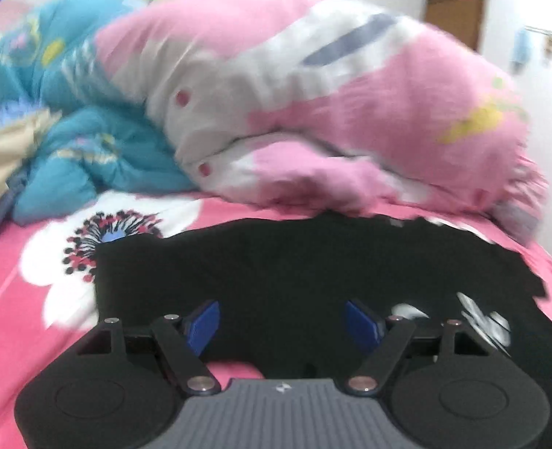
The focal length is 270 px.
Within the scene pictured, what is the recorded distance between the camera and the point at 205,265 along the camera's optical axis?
0.723 feet

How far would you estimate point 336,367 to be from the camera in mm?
150

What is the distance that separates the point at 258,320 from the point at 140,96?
0.311 metres

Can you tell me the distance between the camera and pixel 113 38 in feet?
0.804

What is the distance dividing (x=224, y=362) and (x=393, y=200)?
39.8 cm

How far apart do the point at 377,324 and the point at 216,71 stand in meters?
0.292

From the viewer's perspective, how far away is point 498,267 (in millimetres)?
296

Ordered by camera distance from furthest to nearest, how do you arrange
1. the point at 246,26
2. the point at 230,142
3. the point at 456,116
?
the point at 456,116 → the point at 230,142 → the point at 246,26

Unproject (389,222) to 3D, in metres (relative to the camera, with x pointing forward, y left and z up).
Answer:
(0.352, -0.155, 0.004)

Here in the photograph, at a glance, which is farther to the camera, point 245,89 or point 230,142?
point 230,142

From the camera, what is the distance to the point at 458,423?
0.118ft

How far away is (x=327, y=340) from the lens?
0.172 meters

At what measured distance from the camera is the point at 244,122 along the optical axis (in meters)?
0.325

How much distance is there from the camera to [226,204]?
32.9 centimetres

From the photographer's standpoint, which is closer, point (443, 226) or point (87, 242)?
point (87, 242)

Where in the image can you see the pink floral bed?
[31, 318]

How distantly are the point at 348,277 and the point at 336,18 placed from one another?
0.366m

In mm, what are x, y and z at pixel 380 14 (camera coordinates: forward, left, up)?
(339, -173, 361)
